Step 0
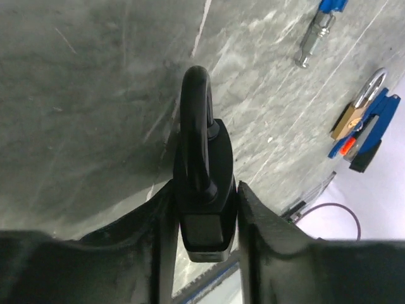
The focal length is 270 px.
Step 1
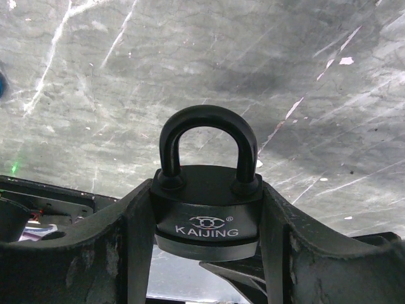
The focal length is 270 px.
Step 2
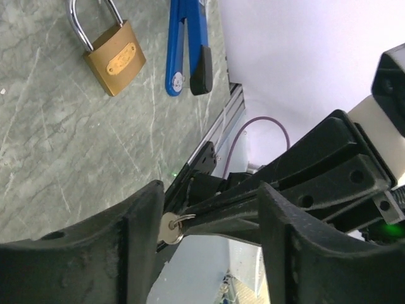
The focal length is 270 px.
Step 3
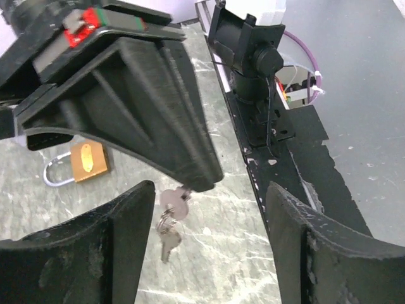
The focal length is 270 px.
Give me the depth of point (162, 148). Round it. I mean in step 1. 5 inches
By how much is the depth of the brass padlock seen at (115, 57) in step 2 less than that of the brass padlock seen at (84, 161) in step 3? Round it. 5 inches
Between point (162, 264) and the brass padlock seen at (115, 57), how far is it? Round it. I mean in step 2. 14 inches
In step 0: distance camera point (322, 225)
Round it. 31 inches
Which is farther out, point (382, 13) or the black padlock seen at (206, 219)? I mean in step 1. point (382, 13)
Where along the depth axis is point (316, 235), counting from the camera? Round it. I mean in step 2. 3 inches
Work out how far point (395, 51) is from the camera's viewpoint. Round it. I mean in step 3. 17 inches
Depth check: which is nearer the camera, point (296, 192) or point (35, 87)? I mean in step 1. point (35, 87)
